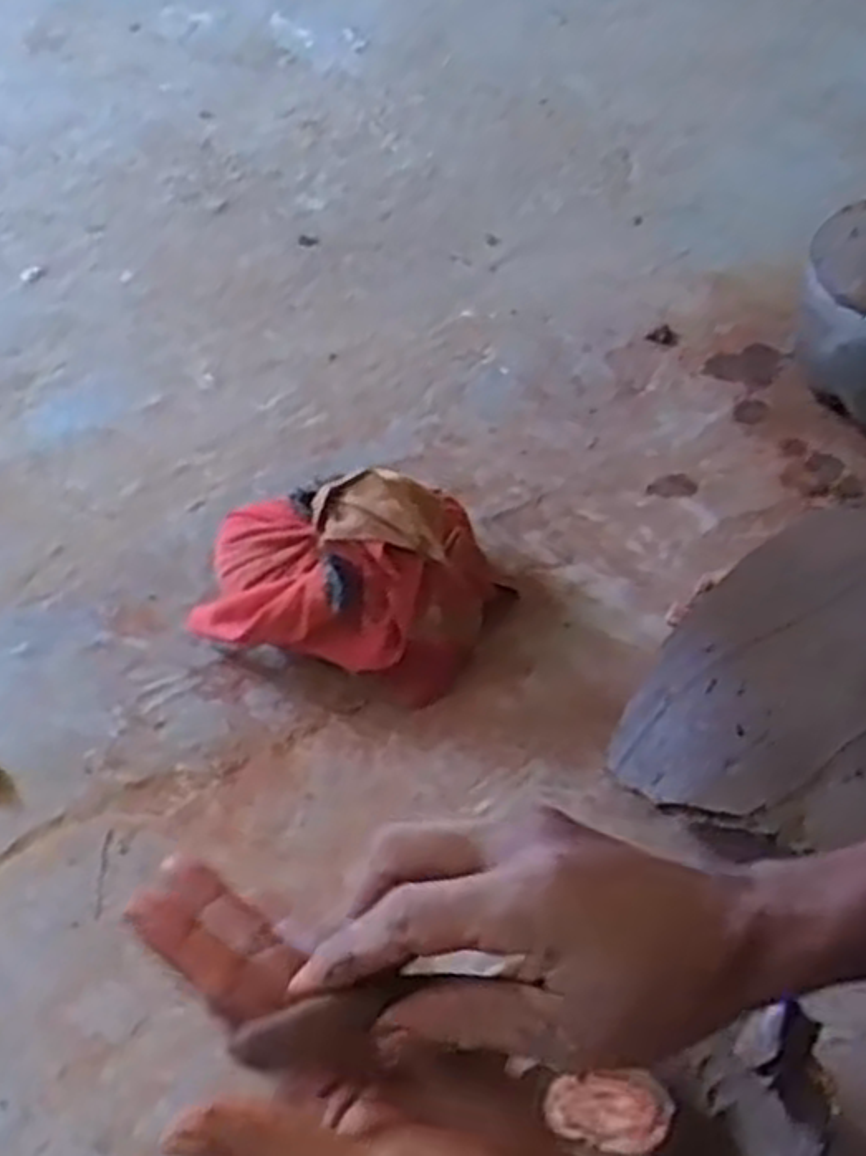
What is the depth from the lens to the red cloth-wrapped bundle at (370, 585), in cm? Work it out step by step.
Opposite edges: (218, 528), (488, 616)
True size parallel to the image plane ≈ 20.6 cm
Size in pixels = √((488 − 218)² + (616 − 528)²) = 284 px
Focal length ≈ 1240 px
Depth = focal length × true size / size in pixels = 1240 × 20.6 / 284 = 89.9 cm
